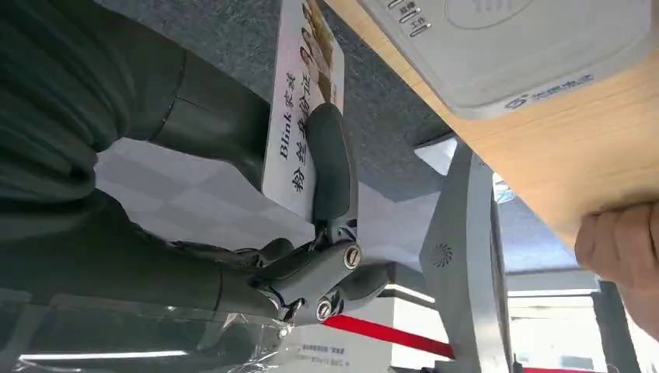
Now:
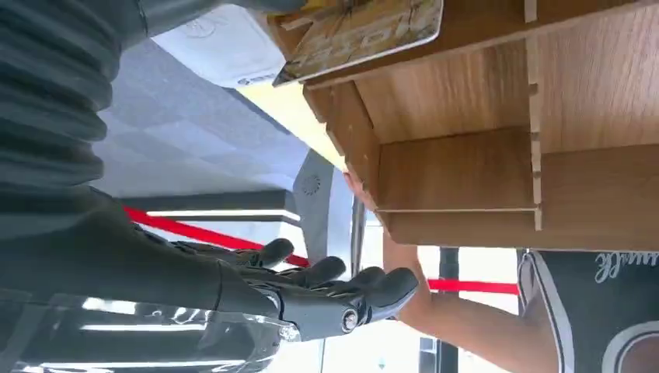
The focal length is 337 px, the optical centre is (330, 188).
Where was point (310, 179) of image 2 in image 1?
[438, 248]
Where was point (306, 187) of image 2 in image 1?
[435, 258]
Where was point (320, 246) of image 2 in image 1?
[464, 330]
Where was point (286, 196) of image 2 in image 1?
[397, 269]
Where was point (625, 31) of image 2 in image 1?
out of view
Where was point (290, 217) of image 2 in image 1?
[406, 293]
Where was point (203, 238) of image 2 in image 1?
[338, 325]
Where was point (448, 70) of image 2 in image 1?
out of view
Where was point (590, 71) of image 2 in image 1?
out of view
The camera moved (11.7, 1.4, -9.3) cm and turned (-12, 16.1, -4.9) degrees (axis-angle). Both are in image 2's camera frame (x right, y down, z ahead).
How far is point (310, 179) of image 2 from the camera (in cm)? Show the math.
Match in image 1: (438, 248)
Lens distortion: small
Without the rotation = (438, 248) rotated by (12, -16.1, 4.9) degrees = (337, 180)
Shift in x = 337 − 310 = 27 px
Pixels from centre = 337 − 330 = 7 px
Depth = (focal length × move right − pixels from centre × move ahead) / shift = (337 × 11.7 − 7 × (-9.3)) / 27 = (3942.9 − (-65.1)) / 27 = 4008 / 27 = 148.4 cm
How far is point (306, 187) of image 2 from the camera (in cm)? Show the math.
Match in image 1: (435, 258)
Lens distortion: small
Without the rotation = (435, 258) rotated by (12, -16.1, 4.9) degrees = (333, 189)
Shift in x = 333 − 306 = 27 px
Pixels from centre = 333 − 330 = 3 px
Depth = (focal length × move right − pixels from centre × move ahead) / shift = (337 × 11.7 − 3 × (-9.3)) / 27 = (3942.9 − (-27.9)) / 27 = 3970.8 / 27 = 147.1 cm
